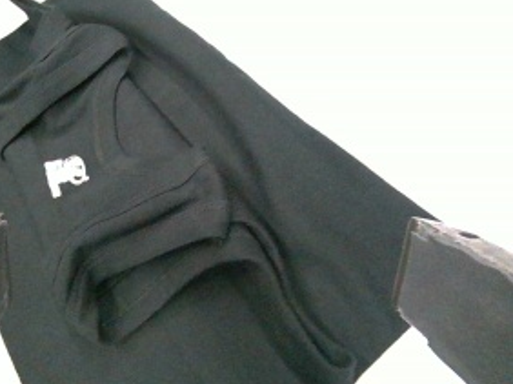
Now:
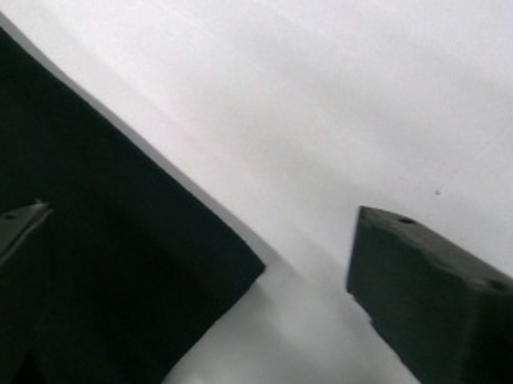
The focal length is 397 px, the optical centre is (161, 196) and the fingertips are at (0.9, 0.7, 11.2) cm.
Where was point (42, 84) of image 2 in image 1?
[308, 130]
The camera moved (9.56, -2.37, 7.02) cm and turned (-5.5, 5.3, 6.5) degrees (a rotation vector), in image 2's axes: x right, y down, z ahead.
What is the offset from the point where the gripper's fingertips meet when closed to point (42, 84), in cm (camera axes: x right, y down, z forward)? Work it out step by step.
Same point in image 1: (308, 130)
Lens distortion: small
Without the rotation = (308, 130) rotated by (5.5, -5.3, -6.5) degrees = (260, 78)
Shift in x = 260 - 42 = 218 px
Pixels from centre = 260 - 161 = 99 px
Depth = (focal length × move right - pixels from centre × move ahead) / shift = (397 × 9.56 - 99 × 7.02) / 218 = (3795.32 - 694.98) / 218 = 3100.34 / 218 = 14.2 cm
Right of the camera = (x - centre x) × depth / focal length = (42 - 161) × 14.2 / 397 = -4.3 cm
Down from the camera = (y - centre y) × depth / focal length = (84 - 196) × 14.2 / 397 = -4.0 cm
From the fingertips = (right, down, depth) - fingertips = (-4.3, -4.0, 14.2) - (0.9, 0.7, 11.2) = (-5.2, -4.7, 3.0) cm
Would the fingertips close on that exact spot? no
